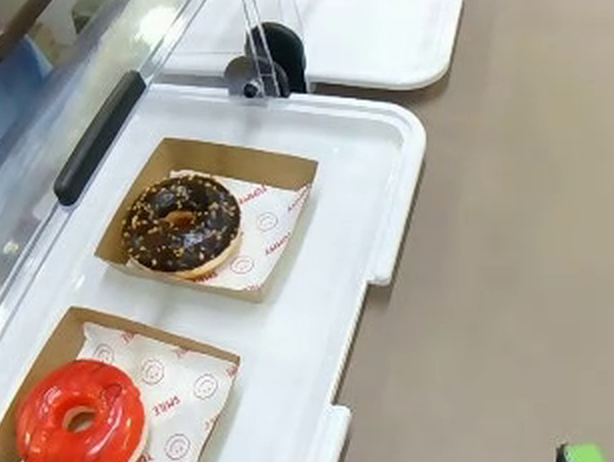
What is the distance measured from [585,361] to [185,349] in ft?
0.92

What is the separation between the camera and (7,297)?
328 millimetres

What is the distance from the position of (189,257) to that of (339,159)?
15.5cm

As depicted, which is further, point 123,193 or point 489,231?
point 123,193

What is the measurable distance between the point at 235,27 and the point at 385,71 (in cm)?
18.5

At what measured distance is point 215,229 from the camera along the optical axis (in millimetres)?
545

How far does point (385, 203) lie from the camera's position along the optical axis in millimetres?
555

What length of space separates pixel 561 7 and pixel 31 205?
1.970 ft

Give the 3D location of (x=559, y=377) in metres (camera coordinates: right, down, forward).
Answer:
(0.173, 0.098, 0.468)

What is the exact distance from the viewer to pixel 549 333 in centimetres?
49.1

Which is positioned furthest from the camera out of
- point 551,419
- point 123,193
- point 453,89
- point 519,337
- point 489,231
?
point 453,89

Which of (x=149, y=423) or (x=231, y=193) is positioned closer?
(x=149, y=423)

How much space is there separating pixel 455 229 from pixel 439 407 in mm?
152

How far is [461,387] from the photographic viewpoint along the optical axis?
1.554 feet

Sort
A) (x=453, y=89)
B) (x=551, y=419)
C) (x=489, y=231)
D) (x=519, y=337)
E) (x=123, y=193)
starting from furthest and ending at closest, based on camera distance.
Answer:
(x=453, y=89) → (x=123, y=193) → (x=489, y=231) → (x=519, y=337) → (x=551, y=419)

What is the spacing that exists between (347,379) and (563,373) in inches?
5.90

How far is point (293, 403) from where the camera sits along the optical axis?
0.47m

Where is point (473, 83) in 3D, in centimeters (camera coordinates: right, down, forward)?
(15.5, -13.9, 65.8)

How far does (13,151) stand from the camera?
1.280ft

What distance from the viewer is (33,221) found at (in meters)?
0.35

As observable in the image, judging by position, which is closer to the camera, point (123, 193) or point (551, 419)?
point (551, 419)

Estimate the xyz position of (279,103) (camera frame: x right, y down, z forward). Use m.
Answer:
(-0.024, -0.112, 0.629)

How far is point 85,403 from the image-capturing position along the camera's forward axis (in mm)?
457
